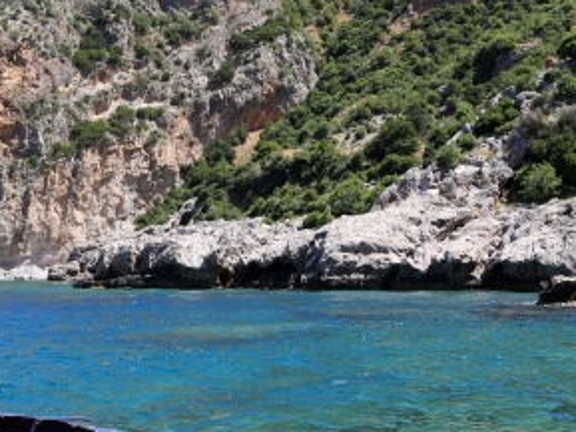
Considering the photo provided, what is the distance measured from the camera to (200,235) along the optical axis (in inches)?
2228

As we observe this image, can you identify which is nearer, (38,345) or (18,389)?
(18,389)

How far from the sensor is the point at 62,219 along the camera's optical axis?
77574 millimetres

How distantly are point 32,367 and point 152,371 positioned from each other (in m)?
3.32

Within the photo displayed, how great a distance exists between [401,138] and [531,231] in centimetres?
1800

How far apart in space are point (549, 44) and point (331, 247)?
2395 cm

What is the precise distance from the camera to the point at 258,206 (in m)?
63.5

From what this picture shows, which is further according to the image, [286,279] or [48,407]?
[286,279]

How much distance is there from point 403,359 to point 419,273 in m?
23.1

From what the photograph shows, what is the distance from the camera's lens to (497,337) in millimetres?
26691

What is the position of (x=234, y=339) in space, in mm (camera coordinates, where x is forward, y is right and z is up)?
(27554, -1677, -3802)

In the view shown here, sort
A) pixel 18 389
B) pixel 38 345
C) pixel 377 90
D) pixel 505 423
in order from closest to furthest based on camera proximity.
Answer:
1. pixel 505 423
2. pixel 18 389
3. pixel 38 345
4. pixel 377 90

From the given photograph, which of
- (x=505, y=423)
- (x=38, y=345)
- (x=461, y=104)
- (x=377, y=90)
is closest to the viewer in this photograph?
(x=505, y=423)

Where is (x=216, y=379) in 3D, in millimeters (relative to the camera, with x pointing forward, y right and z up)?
(20409, -1652, -3743)

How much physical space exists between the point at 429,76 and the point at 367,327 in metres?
46.2

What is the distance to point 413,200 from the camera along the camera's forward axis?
50.0 metres

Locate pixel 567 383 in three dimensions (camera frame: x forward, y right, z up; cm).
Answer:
(1914, 560, -346)

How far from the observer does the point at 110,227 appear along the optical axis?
256ft

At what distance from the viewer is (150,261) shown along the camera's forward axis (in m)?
55.7

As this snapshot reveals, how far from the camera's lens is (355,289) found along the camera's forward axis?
153ft

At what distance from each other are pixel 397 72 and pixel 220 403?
201ft

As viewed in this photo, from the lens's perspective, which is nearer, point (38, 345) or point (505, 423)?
point (505, 423)

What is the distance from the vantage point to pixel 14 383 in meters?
19.8
